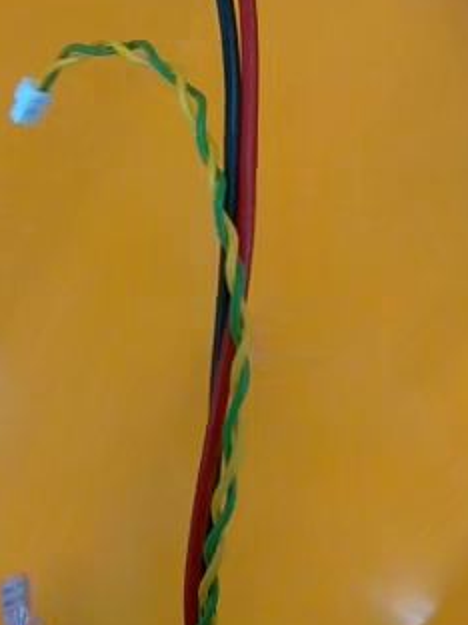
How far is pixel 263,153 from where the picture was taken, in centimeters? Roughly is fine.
20
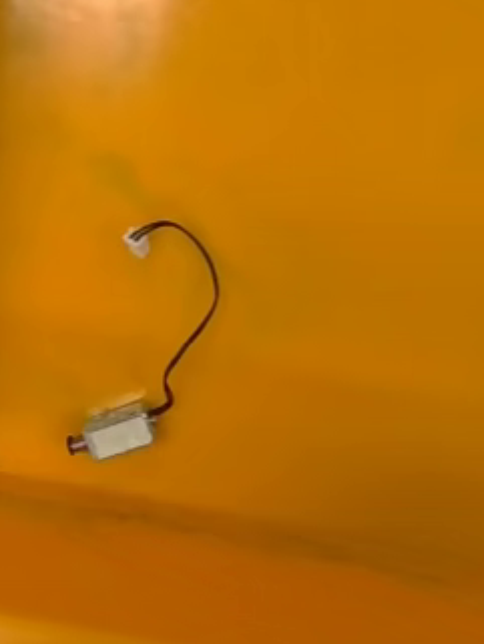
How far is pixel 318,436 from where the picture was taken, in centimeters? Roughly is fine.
25
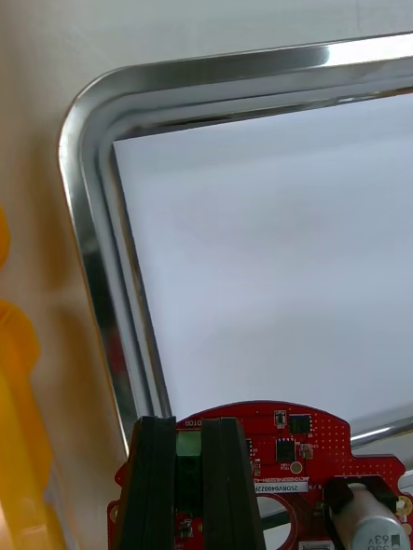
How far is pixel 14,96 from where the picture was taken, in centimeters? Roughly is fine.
17
